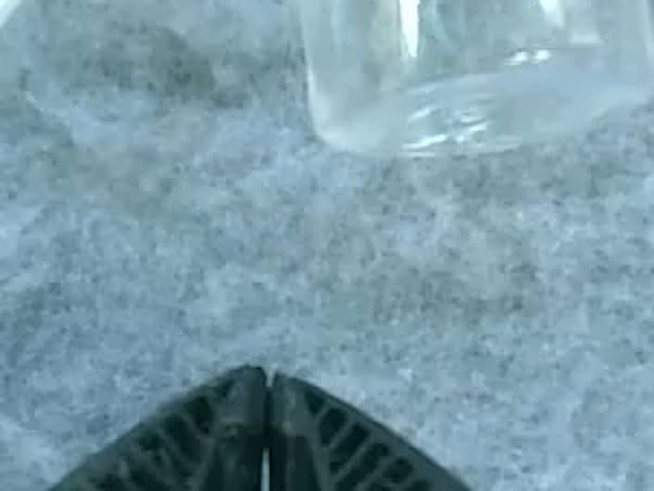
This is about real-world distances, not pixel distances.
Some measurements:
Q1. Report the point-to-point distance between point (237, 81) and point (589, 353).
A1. In the real scene, point (237, 81) and point (589, 353) are separated by 63 millimetres, point to point.

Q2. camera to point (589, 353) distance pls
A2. Point (589, 353) has a depth from the camera of 135 millimetres.

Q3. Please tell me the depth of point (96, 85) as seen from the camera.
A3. Measured from the camera, point (96, 85) is 141 millimetres away.

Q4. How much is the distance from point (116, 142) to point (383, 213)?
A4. The vector from point (116, 142) to point (383, 213) has a length of 40 millimetres.

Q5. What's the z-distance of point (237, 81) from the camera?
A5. Point (237, 81) has a depth from the camera of 141 millimetres.

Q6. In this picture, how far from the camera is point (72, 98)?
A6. The picture puts point (72, 98) at a depth of 141 millimetres.

